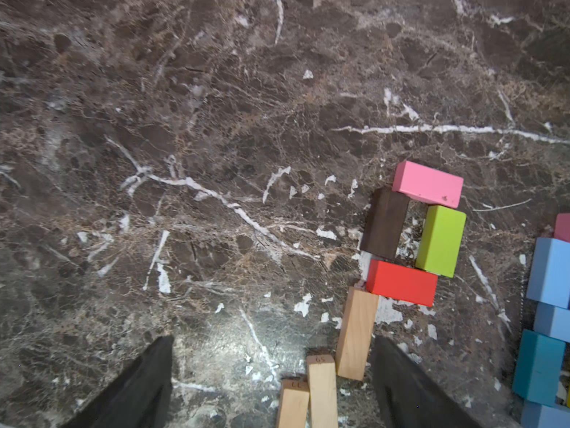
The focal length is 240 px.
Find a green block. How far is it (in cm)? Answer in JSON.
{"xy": [444, 227], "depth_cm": 23.6}
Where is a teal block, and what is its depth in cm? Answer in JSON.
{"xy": [541, 353], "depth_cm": 23.6}
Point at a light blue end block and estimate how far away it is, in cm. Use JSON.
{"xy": [555, 254], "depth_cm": 24.1}
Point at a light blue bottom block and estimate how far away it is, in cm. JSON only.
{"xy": [543, 418], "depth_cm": 23.4}
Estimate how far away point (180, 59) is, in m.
0.241
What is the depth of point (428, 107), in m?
0.255
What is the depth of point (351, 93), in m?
0.250
